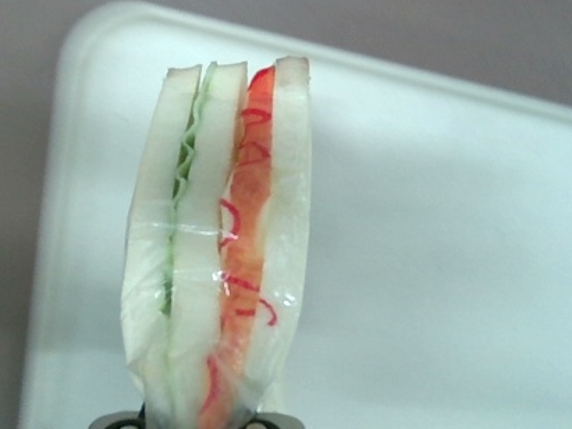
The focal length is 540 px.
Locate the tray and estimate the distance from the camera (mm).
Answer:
(468, 321), 306 mm

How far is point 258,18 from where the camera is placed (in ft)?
0.808

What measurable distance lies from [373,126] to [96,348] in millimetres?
188

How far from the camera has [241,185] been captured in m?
0.141

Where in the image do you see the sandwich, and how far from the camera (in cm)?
(221,279), 13.0 cm

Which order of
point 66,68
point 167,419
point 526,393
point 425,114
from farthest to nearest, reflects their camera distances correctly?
point 526,393
point 425,114
point 66,68
point 167,419

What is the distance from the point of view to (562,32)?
0.263m

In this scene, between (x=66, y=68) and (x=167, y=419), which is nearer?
(x=167, y=419)

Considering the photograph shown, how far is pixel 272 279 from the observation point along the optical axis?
13.4 centimetres

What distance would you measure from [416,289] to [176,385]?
7.83 inches

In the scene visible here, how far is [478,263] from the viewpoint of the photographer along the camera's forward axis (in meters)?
0.295

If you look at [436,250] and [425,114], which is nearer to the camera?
[425,114]

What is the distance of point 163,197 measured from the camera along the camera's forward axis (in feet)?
0.450

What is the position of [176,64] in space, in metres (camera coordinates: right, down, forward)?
(-0.051, -0.069, 0.247)

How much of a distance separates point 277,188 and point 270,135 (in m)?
0.017

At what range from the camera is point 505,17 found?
258 millimetres

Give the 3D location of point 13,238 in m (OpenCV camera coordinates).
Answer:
(-0.139, 0.012, 0.265)

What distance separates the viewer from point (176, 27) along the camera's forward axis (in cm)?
24.2

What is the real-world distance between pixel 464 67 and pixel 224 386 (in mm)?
204
